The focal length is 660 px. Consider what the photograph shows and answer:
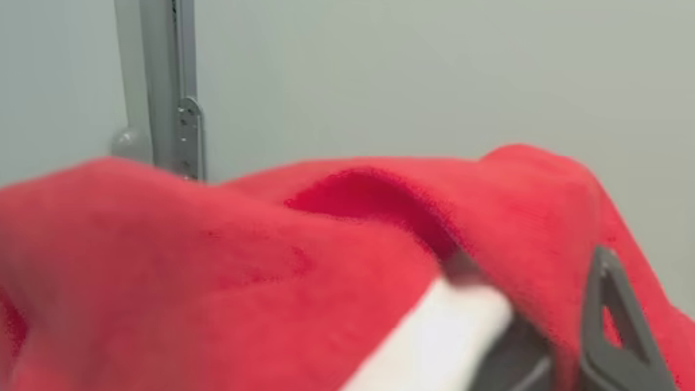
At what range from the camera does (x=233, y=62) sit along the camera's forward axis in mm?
854

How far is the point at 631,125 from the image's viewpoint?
58.0 cm

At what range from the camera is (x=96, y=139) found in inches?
30.95

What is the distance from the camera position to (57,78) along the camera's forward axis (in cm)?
72.6

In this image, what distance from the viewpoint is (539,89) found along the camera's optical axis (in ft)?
2.049

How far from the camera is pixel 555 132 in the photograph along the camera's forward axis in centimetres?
62.9

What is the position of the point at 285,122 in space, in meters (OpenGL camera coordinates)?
(-0.069, 0.086, -0.841)

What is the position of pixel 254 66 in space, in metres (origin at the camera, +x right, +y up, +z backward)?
(-0.102, 0.151, -0.835)

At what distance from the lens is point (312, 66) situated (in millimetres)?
783

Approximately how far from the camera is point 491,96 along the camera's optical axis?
2.166 ft

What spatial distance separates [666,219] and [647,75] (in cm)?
14.3

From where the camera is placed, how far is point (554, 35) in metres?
0.596

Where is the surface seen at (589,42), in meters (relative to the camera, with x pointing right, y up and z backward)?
(0.218, 0.143, -0.578)
